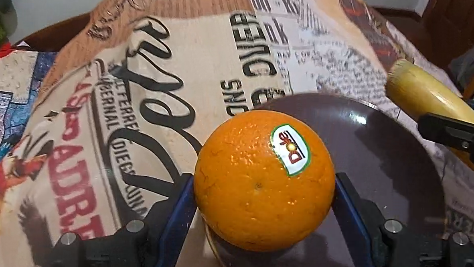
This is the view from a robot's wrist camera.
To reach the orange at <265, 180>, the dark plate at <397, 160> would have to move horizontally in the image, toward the left.
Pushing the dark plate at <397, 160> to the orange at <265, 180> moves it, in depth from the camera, closer
